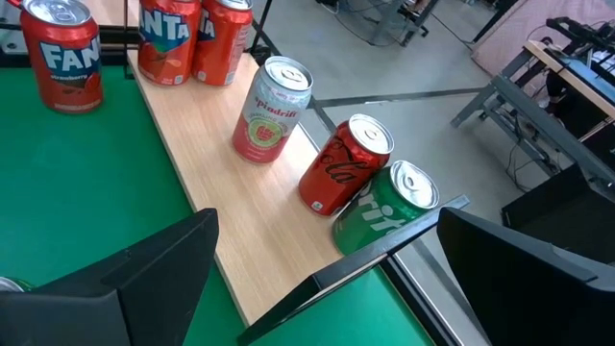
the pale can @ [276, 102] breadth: 6.0 centimetres
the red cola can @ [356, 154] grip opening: 5.9 centimetres
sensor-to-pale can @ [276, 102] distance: 32.1 centimetres
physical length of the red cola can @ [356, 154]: 12.7 centimetres
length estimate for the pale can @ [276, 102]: 12.7 centimetres
